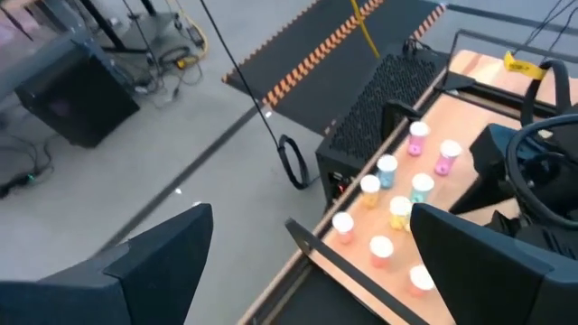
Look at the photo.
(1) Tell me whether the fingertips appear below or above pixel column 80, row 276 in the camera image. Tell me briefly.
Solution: In the camera image, the fingertips are above pixel column 80, row 276.
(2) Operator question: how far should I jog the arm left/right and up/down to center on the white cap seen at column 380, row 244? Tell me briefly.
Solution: Shift 0.102 m to the right and 0.164 m down.
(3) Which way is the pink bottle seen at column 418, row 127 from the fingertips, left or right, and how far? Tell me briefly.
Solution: Just about 0.186 m to the right.
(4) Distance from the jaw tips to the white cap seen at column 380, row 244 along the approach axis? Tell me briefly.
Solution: Roughly 0.216 m ahead of the tips.
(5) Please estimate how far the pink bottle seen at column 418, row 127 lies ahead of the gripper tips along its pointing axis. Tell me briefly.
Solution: The pink bottle seen at column 418, row 127: 0.349 m.
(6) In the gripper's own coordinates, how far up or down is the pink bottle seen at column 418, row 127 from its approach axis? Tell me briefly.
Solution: It's 0.044 m down in the gripper's frame.
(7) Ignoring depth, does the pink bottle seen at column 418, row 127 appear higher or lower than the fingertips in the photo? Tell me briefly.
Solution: The pink bottle seen at column 418, row 127 is higher in the photo.
